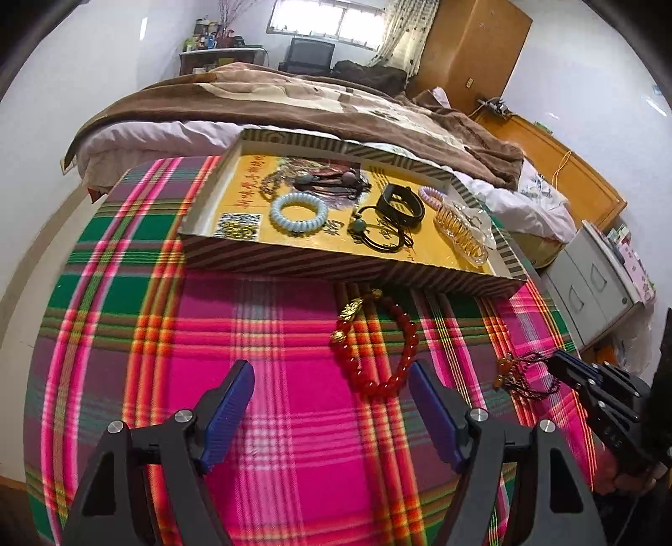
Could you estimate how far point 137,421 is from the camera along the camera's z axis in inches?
3.99

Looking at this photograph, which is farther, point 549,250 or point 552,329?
point 549,250

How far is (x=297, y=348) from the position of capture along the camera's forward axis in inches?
6.24

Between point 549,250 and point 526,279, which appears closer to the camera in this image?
point 526,279

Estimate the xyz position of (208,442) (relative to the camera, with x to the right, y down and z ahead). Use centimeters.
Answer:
(-3.9, 4.7, 6.4)

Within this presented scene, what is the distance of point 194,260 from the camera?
0.546 feet

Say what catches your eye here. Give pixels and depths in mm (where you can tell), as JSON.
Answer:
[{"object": "pink coil", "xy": [433, 195], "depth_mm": 339}, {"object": "black strap", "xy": [399, 206]}, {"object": "gold spiral clip", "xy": [460, 237], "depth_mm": 257}, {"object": "chevron-sided box lid", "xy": [294, 263], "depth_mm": 175}, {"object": "pale blue coil band", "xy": [298, 213]}, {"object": "red bead bracelet", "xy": [378, 340]}]

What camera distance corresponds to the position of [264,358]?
14.9 centimetres

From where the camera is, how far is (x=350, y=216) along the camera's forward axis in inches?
9.79

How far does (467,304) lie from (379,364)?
0.119 m

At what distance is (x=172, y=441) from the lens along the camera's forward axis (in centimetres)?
5.8

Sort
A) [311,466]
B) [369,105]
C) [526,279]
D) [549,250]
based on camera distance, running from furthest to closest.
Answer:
[369,105]
[549,250]
[526,279]
[311,466]

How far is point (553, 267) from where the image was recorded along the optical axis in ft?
2.609

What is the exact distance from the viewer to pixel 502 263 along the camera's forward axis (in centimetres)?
25.8

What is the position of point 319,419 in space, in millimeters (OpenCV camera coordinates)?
(-8, 71, 134)

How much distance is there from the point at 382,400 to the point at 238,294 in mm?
119

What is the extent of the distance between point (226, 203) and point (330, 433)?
0.216m

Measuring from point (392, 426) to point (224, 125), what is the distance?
0.633 metres
